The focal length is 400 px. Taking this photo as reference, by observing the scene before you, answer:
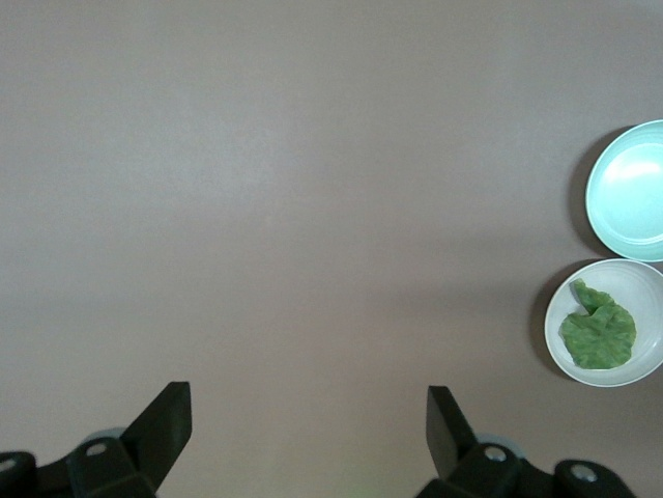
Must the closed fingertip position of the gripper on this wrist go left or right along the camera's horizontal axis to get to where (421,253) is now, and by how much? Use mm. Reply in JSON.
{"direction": "right", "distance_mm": 141}

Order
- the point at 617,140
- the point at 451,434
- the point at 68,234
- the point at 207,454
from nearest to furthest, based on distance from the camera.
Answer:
1. the point at 451,434
2. the point at 617,140
3. the point at 68,234
4. the point at 207,454

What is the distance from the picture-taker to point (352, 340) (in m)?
0.631

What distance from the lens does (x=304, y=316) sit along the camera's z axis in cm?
62.7

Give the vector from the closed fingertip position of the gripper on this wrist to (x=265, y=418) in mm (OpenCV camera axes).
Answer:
(-103, 208, 491)

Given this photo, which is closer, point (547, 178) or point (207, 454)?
point (547, 178)

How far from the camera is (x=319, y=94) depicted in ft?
1.893

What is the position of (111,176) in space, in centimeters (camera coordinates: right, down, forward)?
(-33.8, -11.6, 60.3)

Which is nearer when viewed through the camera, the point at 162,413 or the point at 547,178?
the point at 162,413

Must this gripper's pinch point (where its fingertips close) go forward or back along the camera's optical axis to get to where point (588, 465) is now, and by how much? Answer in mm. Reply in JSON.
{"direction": "back", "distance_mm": 68}

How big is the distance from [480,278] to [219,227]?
405mm

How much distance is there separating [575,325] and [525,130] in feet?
0.991

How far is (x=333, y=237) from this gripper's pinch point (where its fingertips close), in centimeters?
45.1

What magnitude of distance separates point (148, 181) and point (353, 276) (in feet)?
1.121

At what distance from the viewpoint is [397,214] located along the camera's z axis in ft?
1.966

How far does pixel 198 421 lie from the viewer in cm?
65.9

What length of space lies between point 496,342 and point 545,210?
0.704 feet

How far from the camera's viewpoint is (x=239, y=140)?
1.936 feet

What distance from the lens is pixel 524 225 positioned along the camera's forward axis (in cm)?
59.6

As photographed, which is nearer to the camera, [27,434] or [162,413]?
[162,413]

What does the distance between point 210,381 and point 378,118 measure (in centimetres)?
48.5

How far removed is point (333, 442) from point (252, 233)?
14.35 inches

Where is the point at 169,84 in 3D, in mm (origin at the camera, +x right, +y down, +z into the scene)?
(-241, -246, 580)

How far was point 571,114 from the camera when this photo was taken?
571 millimetres

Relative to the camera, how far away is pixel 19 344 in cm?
64.8

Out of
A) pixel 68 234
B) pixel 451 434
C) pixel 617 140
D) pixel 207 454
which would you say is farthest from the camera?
pixel 207 454

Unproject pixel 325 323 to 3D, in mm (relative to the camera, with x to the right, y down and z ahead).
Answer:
(-14, 109, 628)
